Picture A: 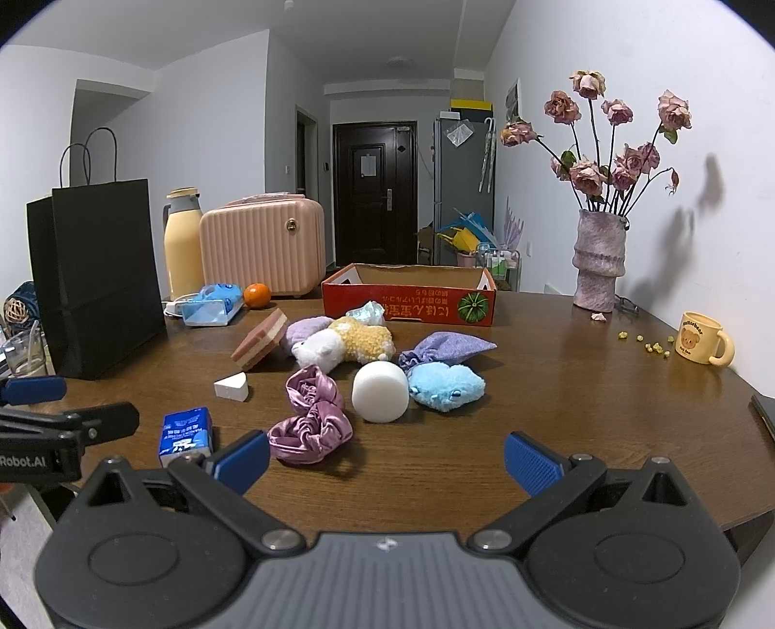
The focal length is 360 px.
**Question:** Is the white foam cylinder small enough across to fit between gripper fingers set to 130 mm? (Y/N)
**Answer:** Y

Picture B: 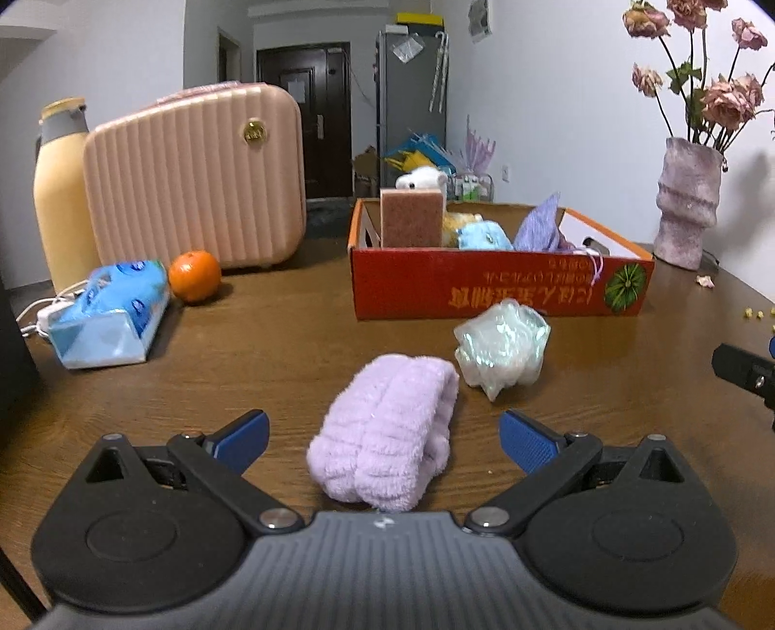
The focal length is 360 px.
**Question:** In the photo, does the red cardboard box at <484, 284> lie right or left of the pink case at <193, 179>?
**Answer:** Right

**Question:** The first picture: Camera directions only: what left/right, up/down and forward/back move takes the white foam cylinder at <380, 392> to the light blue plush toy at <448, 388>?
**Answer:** Right 73 mm, up 2 mm and forward 24 mm

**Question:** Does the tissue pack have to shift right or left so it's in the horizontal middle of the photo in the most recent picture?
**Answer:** Right

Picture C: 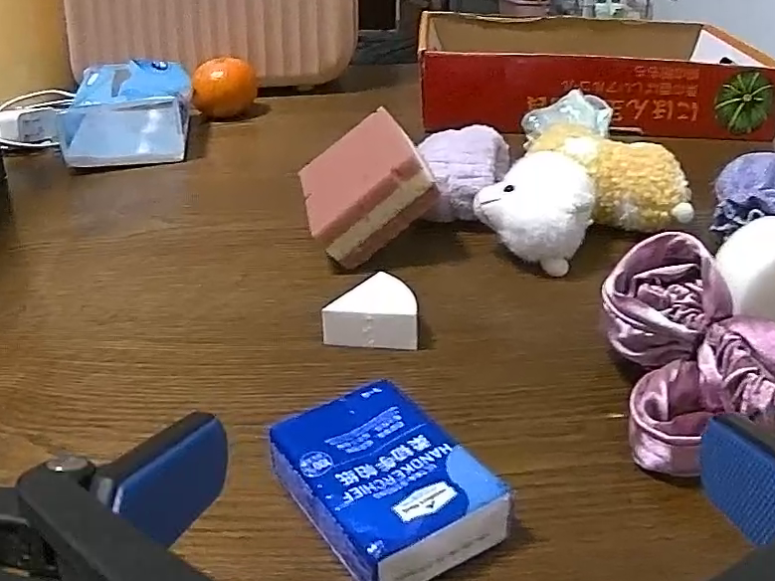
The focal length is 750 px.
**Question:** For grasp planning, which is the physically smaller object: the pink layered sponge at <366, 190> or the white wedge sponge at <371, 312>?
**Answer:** The white wedge sponge

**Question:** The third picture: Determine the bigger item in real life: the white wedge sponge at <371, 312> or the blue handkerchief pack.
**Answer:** The blue handkerchief pack

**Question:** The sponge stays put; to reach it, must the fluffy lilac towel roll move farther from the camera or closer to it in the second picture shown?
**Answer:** Farther

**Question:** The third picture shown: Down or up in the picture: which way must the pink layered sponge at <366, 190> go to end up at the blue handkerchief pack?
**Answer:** Down

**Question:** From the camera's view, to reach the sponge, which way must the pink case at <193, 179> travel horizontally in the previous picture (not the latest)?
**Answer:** Right

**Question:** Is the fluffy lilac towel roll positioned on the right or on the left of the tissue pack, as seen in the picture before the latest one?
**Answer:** Right

